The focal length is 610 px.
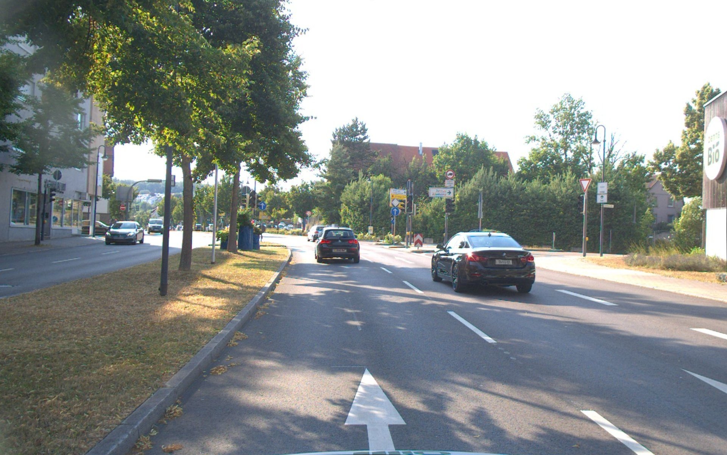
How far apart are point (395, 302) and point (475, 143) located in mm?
69205

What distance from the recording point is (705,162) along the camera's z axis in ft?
106

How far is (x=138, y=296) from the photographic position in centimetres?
1198

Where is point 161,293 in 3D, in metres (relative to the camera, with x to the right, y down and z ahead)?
(-4.19, 1.34, 12.32)

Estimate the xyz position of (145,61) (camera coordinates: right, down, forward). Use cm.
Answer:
(-308, -213, 842)

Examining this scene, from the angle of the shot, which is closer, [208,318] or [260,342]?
[260,342]

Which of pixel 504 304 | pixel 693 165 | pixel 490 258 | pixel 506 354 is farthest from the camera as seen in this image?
pixel 693 165

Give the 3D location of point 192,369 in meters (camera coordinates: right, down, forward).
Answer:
(-1.74, 1.36, 6.00)

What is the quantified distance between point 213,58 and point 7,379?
184 inches

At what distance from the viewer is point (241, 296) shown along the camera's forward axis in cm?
1225

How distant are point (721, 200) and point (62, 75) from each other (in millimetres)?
31119

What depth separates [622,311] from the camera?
1158 cm

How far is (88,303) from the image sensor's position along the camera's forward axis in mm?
10868

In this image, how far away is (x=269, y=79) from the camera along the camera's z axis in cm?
1613

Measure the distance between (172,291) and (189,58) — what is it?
5.96 metres

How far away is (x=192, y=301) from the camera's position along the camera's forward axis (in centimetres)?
1154

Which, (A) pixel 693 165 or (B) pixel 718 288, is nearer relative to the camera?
(B) pixel 718 288

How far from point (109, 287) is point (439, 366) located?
8.98 m

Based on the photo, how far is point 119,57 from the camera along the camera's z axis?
29.8ft

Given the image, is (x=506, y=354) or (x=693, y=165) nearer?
(x=506, y=354)

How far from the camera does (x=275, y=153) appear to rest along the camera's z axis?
27.1 meters

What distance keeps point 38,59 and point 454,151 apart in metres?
71.7

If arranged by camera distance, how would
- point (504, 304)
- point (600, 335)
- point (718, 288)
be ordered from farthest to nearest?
point (718, 288)
point (504, 304)
point (600, 335)
